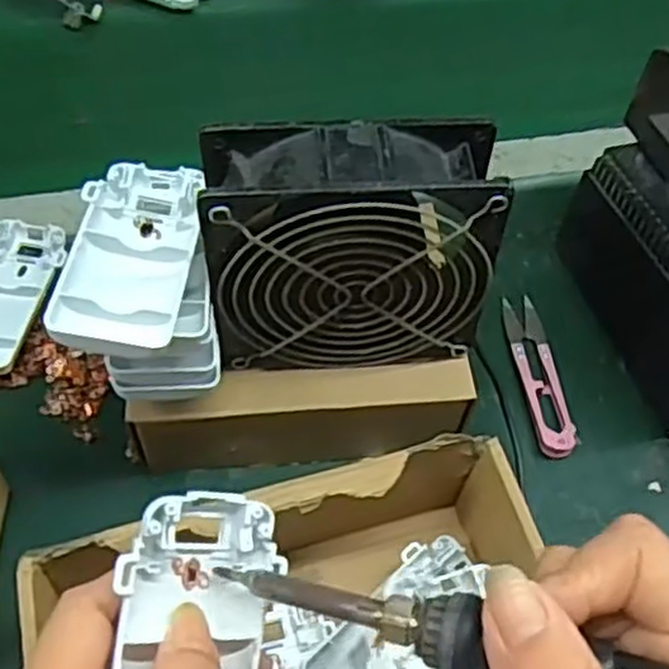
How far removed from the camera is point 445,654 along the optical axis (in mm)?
223

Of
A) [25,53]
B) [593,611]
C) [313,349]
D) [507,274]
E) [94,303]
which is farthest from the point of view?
[25,53]

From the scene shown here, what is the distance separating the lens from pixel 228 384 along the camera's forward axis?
0.38 metres

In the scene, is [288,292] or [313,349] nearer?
[288,292]

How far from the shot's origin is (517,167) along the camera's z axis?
0.55 m

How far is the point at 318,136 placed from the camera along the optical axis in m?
0.31

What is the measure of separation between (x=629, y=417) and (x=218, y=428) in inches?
8.90

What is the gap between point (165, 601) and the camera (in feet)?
0.85

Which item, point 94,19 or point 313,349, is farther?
point 94,19

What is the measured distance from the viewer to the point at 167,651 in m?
0.24

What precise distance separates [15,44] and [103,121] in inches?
3.07

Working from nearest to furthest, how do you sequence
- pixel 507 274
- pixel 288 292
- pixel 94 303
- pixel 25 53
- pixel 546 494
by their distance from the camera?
pixel 94 303
pixel 288 292
pixel 546 494
pixel 507 274
pixel 25 53

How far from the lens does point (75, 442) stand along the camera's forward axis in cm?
42.4

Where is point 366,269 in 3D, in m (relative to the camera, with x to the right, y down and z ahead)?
(0.013, -0.027, 0.333)

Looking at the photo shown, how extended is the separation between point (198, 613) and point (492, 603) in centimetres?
9.6

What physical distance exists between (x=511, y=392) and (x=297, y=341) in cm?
14.1

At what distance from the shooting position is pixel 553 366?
17.97 inches

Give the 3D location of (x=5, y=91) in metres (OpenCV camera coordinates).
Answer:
(-0.229, -0.169, 0.569)

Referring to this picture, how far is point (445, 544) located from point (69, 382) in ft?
0.69

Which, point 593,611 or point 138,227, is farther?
point 138,227

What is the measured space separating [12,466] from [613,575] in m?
0.30

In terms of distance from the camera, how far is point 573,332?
0.47 m

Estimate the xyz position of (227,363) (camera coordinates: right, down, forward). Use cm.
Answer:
(-5.0, 1.3, 38.5)
